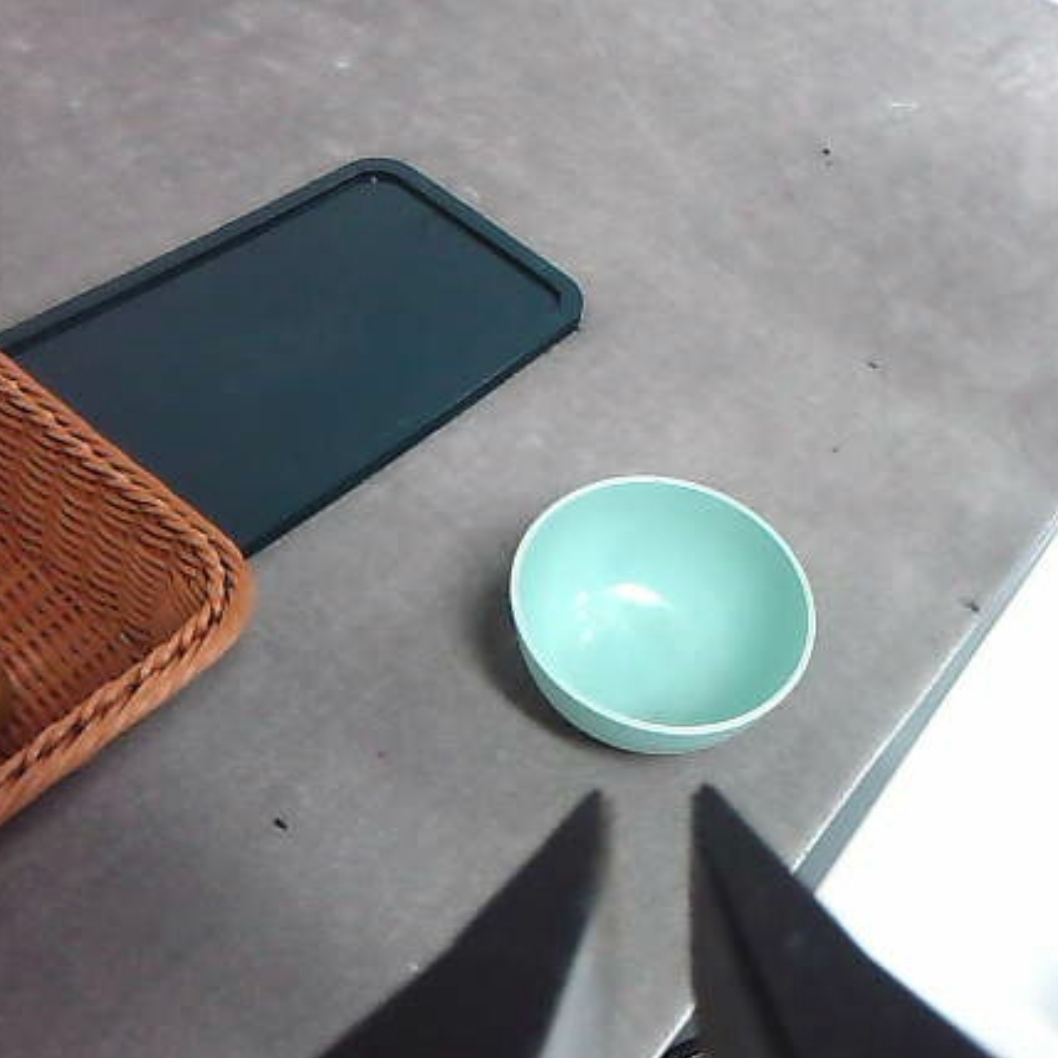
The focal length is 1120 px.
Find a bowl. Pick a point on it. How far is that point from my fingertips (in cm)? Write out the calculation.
Where the fingertips would meet: pixel (662, 822), depth ≈ 12.3 cm
Bowl: pixel (661, 606), depth ≈ 49.1 cm
Ahead = object depth - fingertip depth = 49.1 - 12.3 = 36.8 cm
Right of the fingertips ≈ 0.2 cm
Down from the fingertips ≈ -0.6 cm
Distance = sqrt(ahead^2 + right^2 + down^2) = sqrt(36.8^2 + 0.2^2 + (-0.6)^2) = 36.8 cm
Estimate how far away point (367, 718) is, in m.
0.44
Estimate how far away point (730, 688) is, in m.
0.46
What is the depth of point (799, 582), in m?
0.46
